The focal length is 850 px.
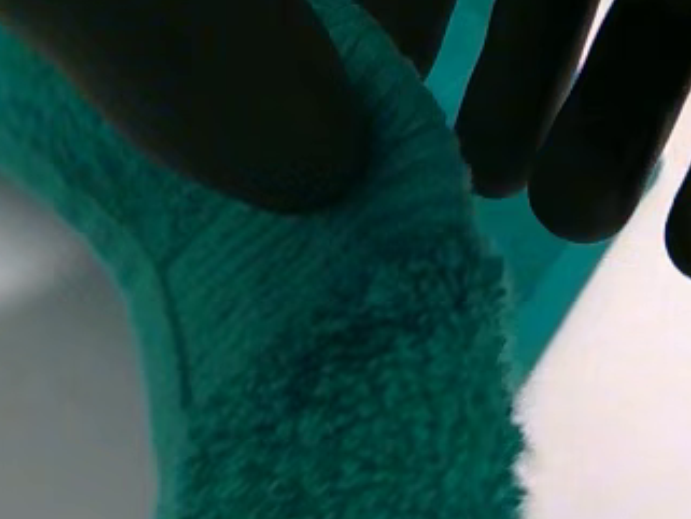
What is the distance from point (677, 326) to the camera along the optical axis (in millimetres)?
347

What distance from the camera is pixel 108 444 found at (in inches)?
8.45

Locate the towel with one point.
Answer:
[341, 464]

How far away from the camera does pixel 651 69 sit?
12.0cm

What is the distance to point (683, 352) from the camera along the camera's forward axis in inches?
13.44

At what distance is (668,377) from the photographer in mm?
330

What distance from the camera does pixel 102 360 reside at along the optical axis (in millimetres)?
221

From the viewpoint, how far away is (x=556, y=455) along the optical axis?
28.3cm

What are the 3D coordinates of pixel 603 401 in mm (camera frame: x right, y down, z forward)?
(96, 53, 306)

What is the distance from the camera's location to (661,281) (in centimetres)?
35.7
